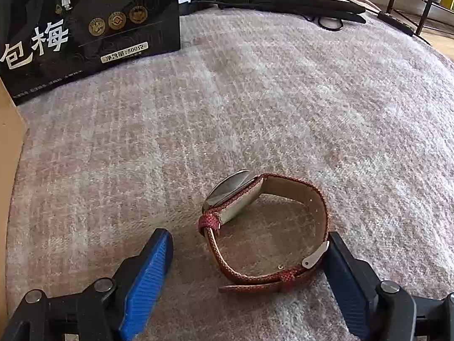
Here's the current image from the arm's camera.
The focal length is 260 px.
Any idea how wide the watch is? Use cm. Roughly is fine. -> 6 centimetres
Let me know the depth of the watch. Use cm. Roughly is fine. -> 12 centimetres
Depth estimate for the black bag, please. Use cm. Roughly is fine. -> 16 centimetres
